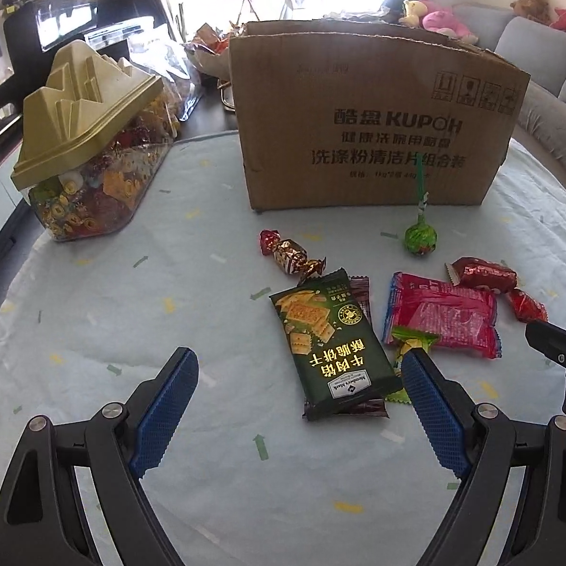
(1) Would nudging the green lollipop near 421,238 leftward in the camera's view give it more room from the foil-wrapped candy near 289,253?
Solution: No.
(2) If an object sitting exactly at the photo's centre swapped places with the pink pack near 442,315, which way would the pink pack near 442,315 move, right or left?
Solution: Left.
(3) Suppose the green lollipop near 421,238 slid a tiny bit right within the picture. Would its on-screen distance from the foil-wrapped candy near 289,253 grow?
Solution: Yes.
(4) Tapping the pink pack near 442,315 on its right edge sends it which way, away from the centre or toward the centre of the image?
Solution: Toward the centre.
